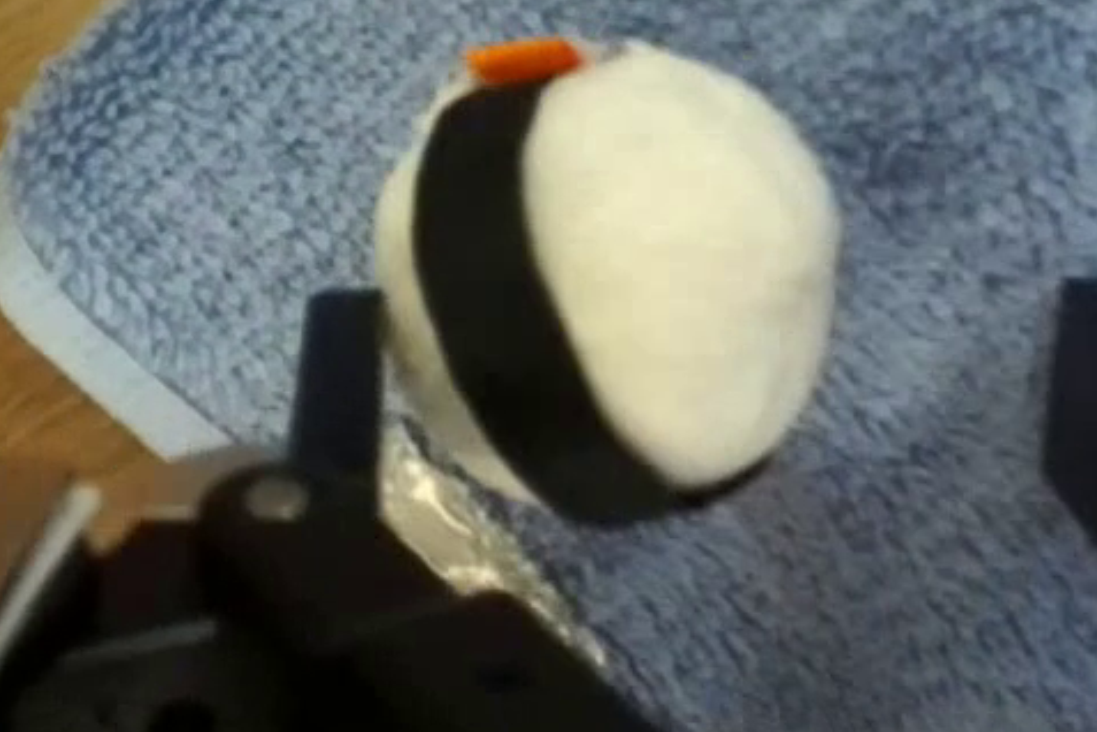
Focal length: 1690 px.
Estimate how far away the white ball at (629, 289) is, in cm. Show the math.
Real size ≈ 4.3 cm
Edge pixels: (382, 192), (821, 365)
Apparent size = √((821 - 382)² + (365 - 192)²) = 472 px
Depth = focal length × real size / apparent size = 1690 × 4.3 / 472 = 15.4 cm
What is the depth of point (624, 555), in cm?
18.8
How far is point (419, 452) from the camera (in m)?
0.189
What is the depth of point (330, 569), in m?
0.111
